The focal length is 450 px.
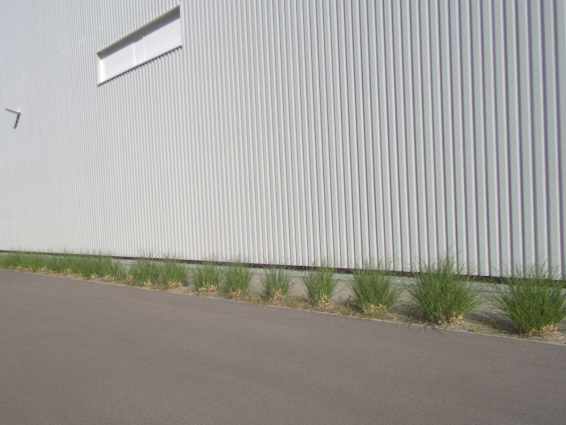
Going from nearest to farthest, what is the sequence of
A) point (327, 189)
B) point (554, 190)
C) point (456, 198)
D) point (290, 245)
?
1. point (554, 190)
2. point (456, 198)
3. point (327, 189)
4. point (290, 245)

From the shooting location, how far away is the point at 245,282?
7096 mm

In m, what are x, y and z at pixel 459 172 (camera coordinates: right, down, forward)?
(2.75, -0.60, 7.56)

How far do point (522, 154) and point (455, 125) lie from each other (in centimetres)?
103

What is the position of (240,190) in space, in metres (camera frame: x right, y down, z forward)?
(-1.00, -0.49, 10.32)

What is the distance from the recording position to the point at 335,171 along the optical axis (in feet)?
28.9

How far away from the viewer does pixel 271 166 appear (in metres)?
9.74

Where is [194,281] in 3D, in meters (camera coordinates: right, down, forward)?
(-1.55, 1.17, 7.61)

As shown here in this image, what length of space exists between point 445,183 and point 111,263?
686 centimetres

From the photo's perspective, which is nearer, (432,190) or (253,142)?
(432,190)

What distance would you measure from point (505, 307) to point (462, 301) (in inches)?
15.5

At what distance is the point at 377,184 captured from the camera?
8.36m

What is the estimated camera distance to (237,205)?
1035cm

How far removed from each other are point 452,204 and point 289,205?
3194mm

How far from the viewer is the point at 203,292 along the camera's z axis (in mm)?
7566

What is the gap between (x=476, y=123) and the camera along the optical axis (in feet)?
24.2

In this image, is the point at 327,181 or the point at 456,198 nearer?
the point at 456,198

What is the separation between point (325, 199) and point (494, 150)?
9.74 feet

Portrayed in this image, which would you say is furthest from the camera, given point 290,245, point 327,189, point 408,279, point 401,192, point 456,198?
point 290,245

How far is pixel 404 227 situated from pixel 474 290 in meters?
2.95

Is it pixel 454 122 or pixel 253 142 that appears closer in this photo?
pixel 454 122

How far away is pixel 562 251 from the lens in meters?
6.79

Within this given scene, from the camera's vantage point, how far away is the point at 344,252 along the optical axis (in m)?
8.76
